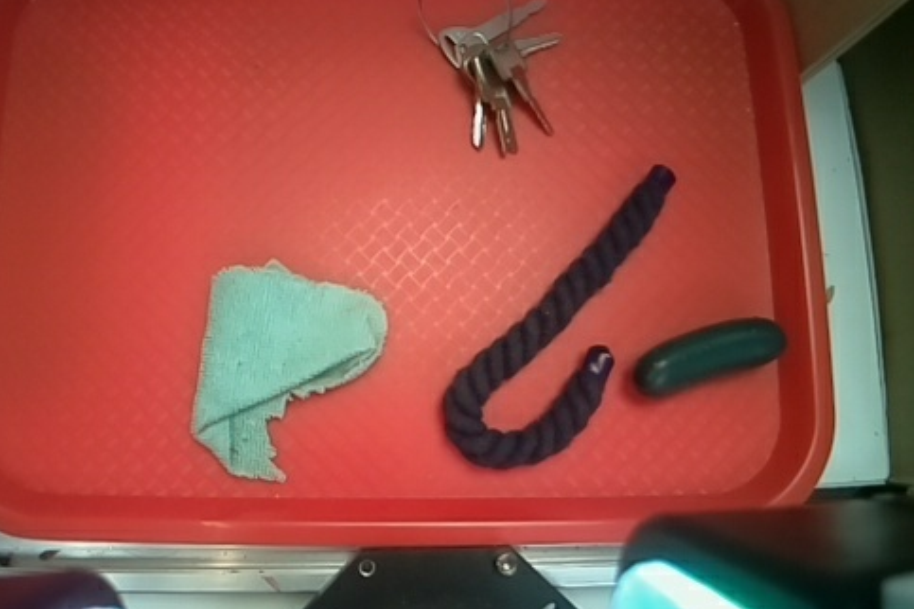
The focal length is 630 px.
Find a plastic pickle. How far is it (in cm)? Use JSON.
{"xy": [712, 356], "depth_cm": 28.4}
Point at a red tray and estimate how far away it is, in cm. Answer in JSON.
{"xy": [97, 121], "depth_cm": 30.7}
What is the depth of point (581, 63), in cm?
31.6
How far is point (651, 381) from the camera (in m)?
0.28
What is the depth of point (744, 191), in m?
0.31
